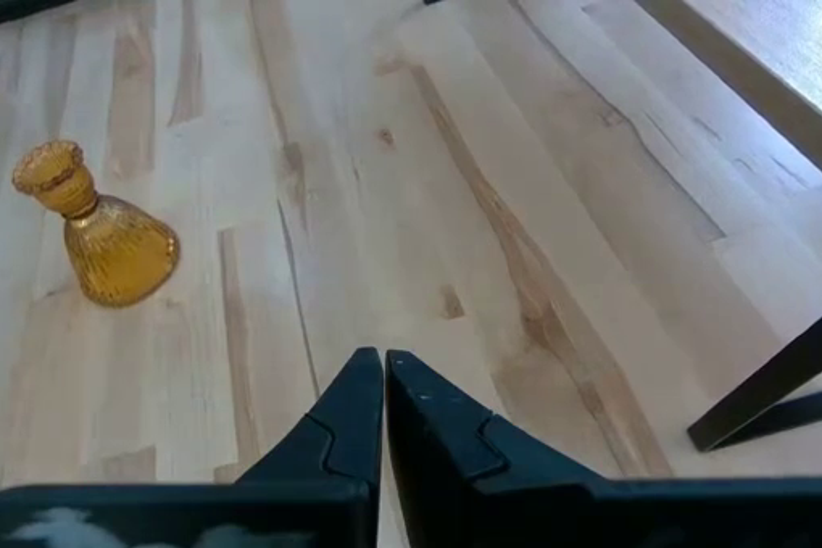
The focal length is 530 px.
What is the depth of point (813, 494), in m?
0.04
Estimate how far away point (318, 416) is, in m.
0.07
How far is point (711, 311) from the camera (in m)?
0.26
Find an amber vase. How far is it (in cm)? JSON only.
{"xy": [121, 244], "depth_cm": 31.3}
